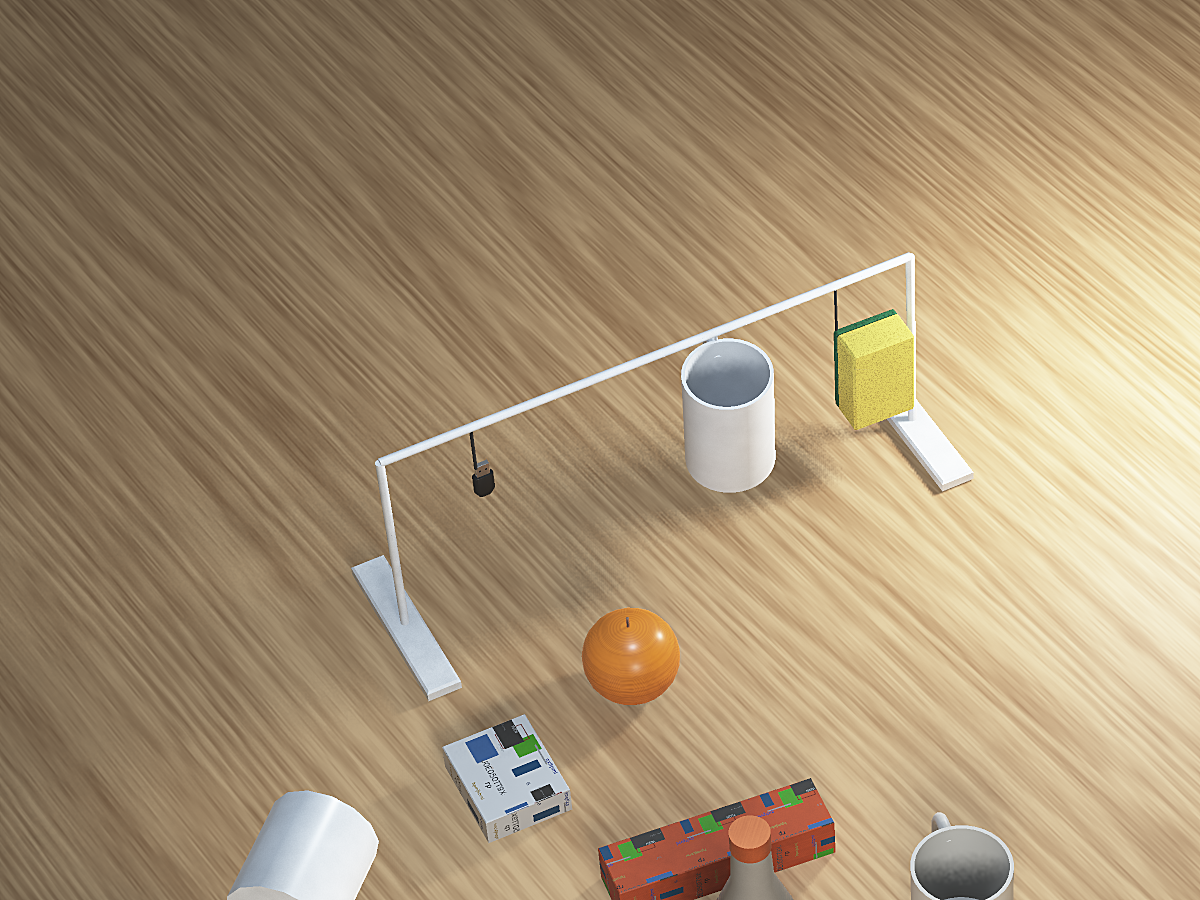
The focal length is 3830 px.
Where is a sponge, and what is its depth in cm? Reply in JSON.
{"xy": [874, 369], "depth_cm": 317.8}
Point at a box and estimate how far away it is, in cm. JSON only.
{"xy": [704, 849], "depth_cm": 295.8}
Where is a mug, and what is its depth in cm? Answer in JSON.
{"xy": [961, 864], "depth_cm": 292.2}
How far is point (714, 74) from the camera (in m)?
3.651
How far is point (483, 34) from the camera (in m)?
3.715
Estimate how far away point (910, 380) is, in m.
3.207
